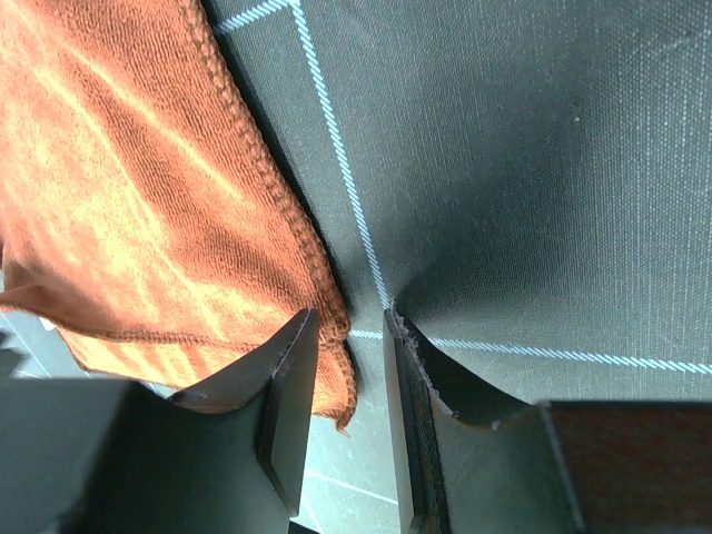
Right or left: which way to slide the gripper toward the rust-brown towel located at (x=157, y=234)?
Left

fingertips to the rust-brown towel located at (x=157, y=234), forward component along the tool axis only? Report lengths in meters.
Approx. 0.048 m

